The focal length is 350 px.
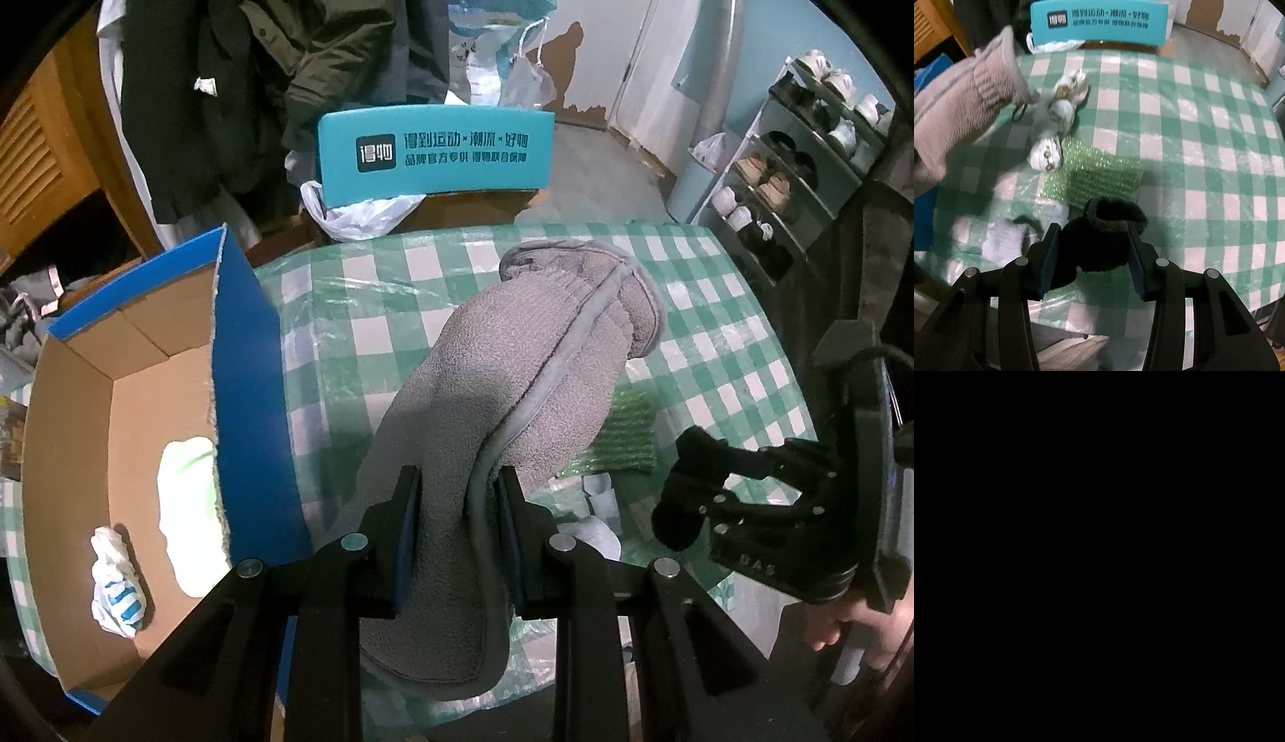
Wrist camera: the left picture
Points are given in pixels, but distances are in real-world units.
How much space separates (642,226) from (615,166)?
1.191 meters

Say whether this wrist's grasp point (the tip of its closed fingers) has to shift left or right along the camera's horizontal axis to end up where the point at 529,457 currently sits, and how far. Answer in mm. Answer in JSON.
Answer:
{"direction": "right", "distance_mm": 27}

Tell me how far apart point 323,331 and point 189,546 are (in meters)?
0.208

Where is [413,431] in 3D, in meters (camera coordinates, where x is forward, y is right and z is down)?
(0.133, -0.016, 0.018)

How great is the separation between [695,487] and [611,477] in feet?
0.357

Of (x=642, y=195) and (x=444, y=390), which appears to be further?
(x=642, y=195)

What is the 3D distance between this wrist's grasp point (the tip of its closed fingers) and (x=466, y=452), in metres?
0.022

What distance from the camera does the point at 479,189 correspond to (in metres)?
0.463

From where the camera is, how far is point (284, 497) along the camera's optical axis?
0.609 ft

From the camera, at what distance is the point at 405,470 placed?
11.0 cm

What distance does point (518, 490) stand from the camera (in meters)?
0.099

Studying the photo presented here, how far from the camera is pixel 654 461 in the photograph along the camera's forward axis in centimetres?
26.8

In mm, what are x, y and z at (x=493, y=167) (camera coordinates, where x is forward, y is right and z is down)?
(444, 58, -319)

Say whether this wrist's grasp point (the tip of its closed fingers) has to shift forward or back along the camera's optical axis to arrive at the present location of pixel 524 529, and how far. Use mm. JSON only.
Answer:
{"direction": "back", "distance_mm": 49}

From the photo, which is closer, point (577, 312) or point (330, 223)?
point (577, 312)

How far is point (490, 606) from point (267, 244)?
77.2 centimetres

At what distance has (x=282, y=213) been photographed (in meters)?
0.685

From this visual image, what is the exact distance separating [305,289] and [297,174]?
351 millimetres

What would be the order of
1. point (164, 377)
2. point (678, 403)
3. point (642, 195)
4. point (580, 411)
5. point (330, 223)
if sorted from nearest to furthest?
1. point (580, 411)
2. point (164, 377)
3. point (678, 403)
4. point (330, 223)
5. point (642, 195)

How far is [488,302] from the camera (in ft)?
0.482

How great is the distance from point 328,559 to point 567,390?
10.5 centimetres

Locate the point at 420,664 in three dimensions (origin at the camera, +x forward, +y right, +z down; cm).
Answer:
(8.3, -1.1, 8.7)

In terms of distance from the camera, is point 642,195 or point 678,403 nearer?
point 678,403

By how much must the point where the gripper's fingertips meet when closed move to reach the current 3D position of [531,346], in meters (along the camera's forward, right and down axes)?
(0.004, 0.030, -0.050)

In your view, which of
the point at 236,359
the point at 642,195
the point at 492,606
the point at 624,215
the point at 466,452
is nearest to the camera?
the point at 492,606

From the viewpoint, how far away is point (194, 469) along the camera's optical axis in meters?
0.206

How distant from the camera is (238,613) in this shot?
49 millimetres
